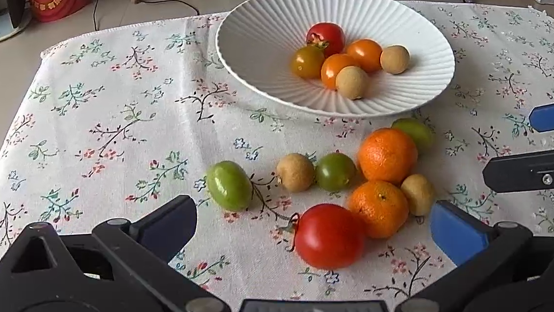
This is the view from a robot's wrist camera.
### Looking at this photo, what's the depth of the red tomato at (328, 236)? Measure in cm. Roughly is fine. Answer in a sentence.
The z-distance from the camera to the red tomato at (328, 236) is 19 cm.

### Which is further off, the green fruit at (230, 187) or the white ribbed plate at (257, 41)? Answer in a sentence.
From the camera's viewpoint, the farther of the green fruit at (230, 187) and the white ribbed plate at (257, 41) is the white ribbed plate.

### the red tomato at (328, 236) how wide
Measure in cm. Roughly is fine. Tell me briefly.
Edge to edge, the red tomato at (328, 236) spans 4 cm.

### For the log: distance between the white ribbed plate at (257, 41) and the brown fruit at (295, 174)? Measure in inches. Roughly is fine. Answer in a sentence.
The brown fruit at (295, 174) lies at a distance from the white ribbed plate at (257, 41) of about 6 in.

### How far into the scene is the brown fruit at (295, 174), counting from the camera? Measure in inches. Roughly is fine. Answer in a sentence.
The brown fruit at (295, 174) has a depth from the camera of 9 in.

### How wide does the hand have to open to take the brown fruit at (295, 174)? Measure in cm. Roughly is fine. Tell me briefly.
The brown fruit at (295, 174) measures 2 cm across.

